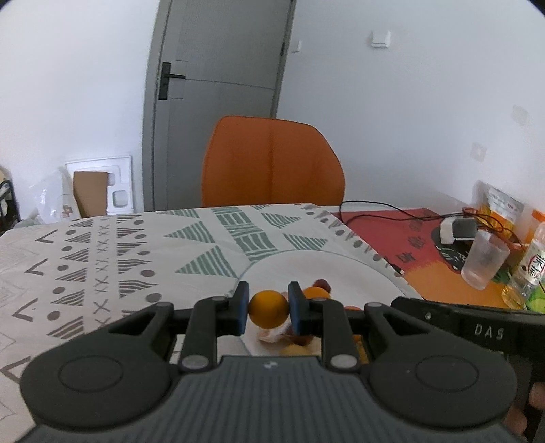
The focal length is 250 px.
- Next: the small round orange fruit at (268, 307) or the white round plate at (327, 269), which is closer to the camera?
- The small round orange fruit, I think.
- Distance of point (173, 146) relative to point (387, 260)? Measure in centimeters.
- About 142.7 cm apart.
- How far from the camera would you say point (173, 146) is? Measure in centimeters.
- 144.3 cm, roughly.
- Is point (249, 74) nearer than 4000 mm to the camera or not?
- Yes.
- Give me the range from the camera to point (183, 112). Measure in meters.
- Roughly 1.368 m.
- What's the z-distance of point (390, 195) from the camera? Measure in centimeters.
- That's 92.0 cm.
